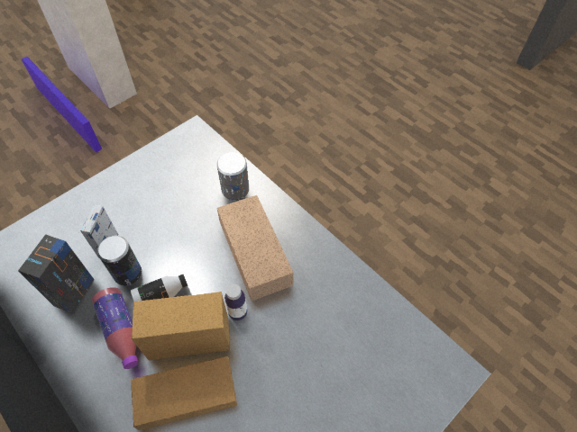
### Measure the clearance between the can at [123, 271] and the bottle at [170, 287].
1.2 in

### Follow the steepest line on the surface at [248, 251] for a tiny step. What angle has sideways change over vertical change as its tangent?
90 deg

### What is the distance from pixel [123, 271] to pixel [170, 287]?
4.3 in

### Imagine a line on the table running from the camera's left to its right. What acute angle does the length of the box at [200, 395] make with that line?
14 deg

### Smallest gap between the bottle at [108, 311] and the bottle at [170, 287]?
0.8 in

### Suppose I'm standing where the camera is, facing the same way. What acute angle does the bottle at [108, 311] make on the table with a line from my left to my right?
62 deg

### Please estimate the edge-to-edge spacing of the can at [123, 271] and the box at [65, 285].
1.7 in

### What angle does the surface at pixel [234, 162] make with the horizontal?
0 deg

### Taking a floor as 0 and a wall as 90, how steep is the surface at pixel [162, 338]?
88 deg

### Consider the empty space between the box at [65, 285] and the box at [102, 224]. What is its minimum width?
2.1 in

